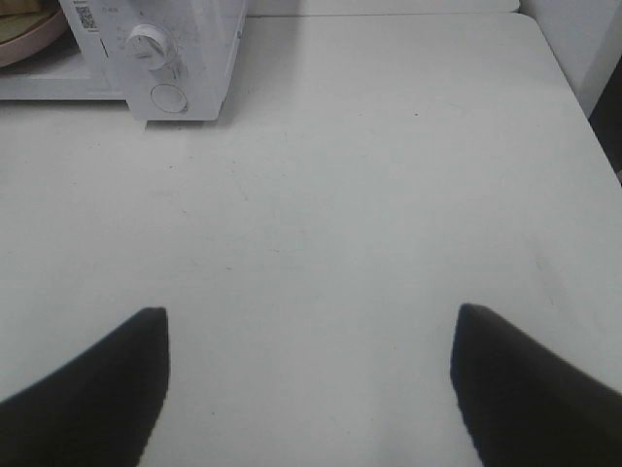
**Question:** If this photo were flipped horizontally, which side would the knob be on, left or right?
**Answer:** Right

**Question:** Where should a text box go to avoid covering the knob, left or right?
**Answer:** Right

